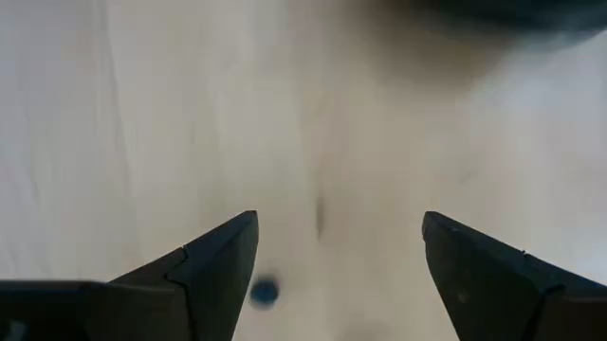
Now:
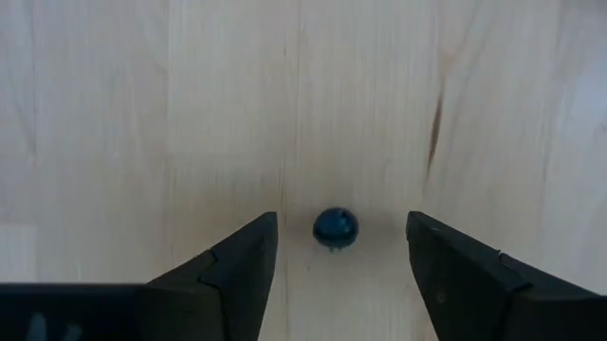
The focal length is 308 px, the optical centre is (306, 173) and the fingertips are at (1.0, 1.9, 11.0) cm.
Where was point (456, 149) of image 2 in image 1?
[338, 223]
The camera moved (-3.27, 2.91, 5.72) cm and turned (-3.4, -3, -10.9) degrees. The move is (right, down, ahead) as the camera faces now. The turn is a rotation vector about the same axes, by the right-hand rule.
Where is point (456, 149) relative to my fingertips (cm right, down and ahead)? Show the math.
Same point in image 1: (338, 223)
Lens distortion: small
Without the rotation = (338, 223) rotated by (3.4, 3, 10.9) degrees = (346, 211)
Shift in x = 346 - 456 = -110 px
Pixels from centre = 346 - 306 = 40 px
Depth = (focal length * move right - pixels from centre * move ahead) / shift = (308 * (-3.27) - 40 * 5.72) / (-110) = (-1007.16 - 228.8) / (-110) = -1235.96 / (-110) = 11.2 cm
Right of the camera = (x - centre x) * depth / focal length = (456 - 306) * 11.2 / 308 = 5.5 cm
Down from the camera = (y - centre y) * depth / focal length = (149 - 173) * 11.2 / 308 = -0.9 cm
From the fingertips = (right, down, depth) - fingertips = (5.5, -0.9, 11.2) - (1.0, 1.9, 11.0) = (4.5, -2.8, 0.2) cm
Is that point where the fingertips would close? no
